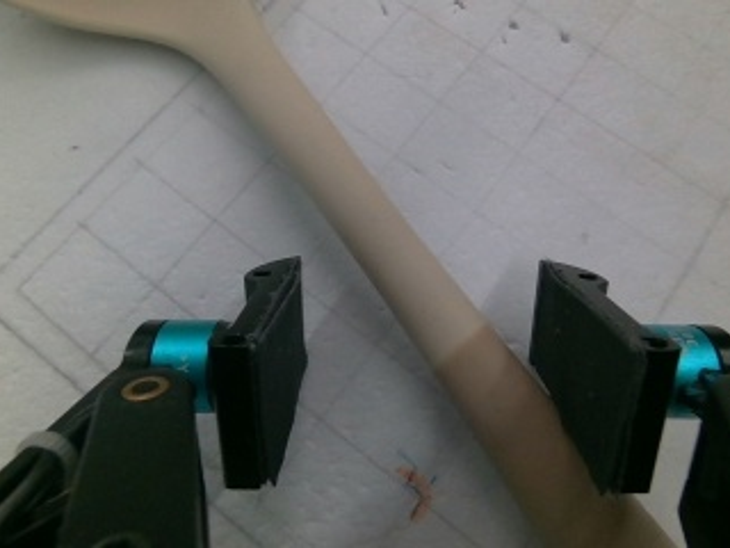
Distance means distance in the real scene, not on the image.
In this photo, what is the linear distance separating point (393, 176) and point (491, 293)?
0.121 feet

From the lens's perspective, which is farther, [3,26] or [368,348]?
[3,26]

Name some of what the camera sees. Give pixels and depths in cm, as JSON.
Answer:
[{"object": "spoon handle", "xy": [345, 192], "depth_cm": 11.3}]

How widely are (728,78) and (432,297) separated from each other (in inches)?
4.12

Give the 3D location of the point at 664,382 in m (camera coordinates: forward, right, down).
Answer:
(0.064, 0.039, 0.014)

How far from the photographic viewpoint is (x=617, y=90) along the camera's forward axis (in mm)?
130

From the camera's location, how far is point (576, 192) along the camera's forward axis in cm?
12.1

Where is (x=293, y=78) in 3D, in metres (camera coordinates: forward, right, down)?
(0.125, -0.018, -0.049)

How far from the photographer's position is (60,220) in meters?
0.119

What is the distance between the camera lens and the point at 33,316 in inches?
4.42

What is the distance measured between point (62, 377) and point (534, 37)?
145 millimetres

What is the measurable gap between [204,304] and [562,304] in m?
0.076

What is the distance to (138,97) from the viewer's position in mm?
128

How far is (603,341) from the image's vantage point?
7.1cm

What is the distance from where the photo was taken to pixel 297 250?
0.384 ft

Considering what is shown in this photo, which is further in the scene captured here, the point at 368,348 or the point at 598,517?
the point at 368,348

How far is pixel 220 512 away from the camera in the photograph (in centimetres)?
10.1

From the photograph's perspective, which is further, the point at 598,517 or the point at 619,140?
the point at 619,140
